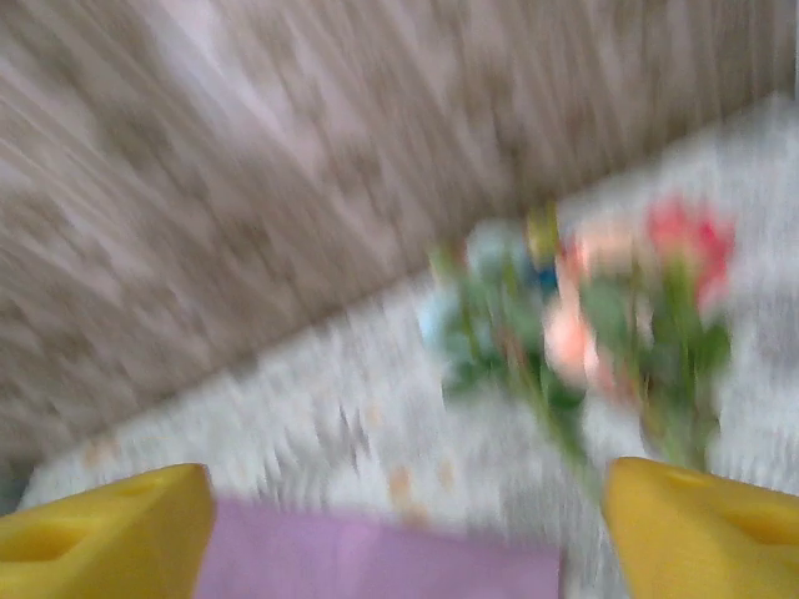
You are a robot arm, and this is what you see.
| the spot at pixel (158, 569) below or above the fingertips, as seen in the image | below |
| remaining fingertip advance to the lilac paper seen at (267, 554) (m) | 0.243 |
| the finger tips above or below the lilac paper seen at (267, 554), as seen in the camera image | above |
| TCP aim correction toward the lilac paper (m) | 0.127 left, 0.340 down |
